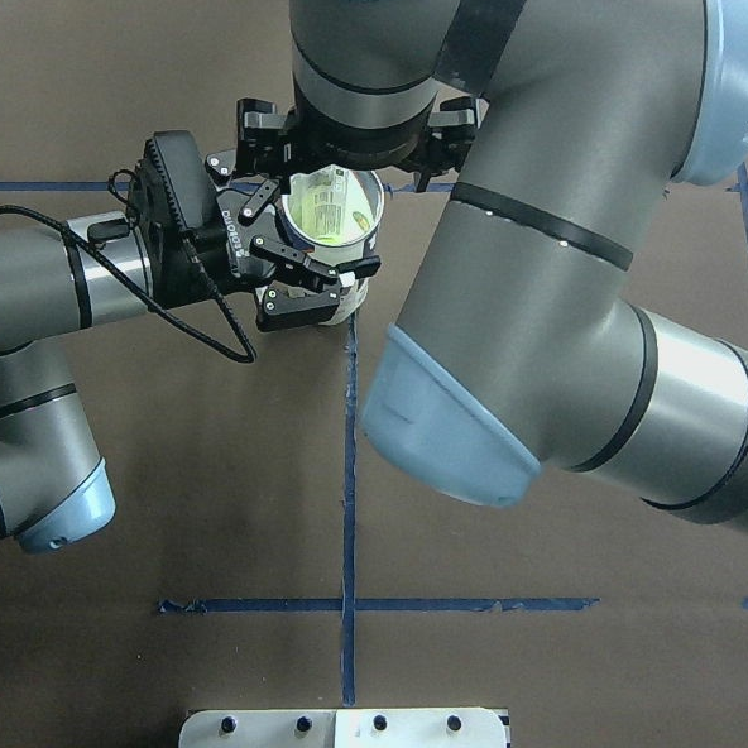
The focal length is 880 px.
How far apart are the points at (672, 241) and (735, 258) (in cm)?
6.1
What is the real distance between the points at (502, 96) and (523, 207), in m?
0.048
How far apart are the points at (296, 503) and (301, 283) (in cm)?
23.2
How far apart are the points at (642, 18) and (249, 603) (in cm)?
61.2
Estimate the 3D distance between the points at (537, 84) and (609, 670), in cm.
59.0
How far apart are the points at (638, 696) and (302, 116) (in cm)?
56.6
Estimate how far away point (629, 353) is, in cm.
33.4
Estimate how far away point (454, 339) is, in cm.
32.1
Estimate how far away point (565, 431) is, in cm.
33.4
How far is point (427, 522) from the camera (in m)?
0.783
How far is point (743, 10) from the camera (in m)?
0.310
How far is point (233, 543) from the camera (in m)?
0.772
